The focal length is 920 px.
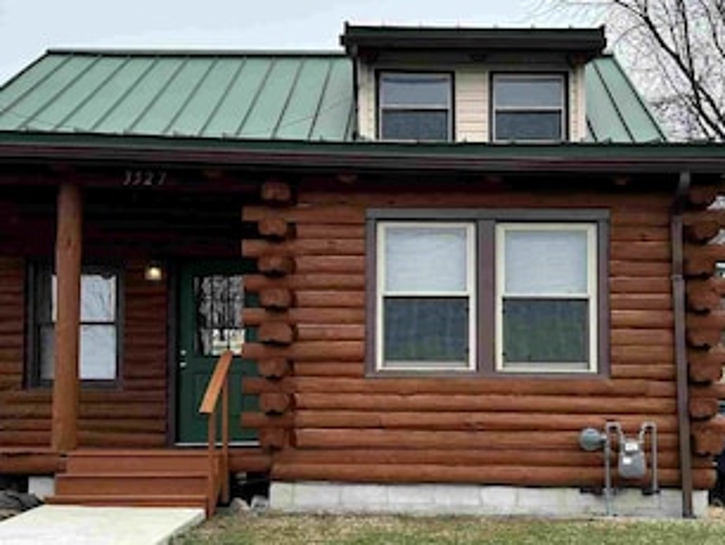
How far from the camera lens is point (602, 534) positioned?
670 centimetres

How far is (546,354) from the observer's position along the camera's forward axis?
26.9 ft

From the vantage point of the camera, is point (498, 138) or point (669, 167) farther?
point (498, 138)

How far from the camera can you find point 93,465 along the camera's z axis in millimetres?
7773

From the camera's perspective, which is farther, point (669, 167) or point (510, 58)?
point (510, 58)

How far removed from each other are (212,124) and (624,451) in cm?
521

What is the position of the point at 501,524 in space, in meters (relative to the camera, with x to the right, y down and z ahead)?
(1.12, 2.04, 7.24)

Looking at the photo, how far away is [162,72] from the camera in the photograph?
38.0ft

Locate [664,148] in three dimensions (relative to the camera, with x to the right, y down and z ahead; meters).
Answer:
(2.55, -1.04, 7.80)

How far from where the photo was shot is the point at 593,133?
949cm

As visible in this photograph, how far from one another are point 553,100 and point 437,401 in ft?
11.6

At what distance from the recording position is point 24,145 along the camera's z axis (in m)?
8.03

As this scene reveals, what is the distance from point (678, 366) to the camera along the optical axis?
7.95 m

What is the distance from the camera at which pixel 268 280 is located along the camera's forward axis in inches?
326

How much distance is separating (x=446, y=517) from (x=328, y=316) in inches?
81.2

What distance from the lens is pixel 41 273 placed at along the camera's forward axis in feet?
32.4

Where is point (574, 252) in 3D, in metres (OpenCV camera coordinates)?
(1.92, -0.17, 8.33)

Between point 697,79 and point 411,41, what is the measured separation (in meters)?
19.4

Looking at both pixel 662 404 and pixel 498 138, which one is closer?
pixel 662 404

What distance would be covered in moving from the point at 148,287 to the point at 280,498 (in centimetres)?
291

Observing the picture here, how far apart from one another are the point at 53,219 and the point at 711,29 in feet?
70.6
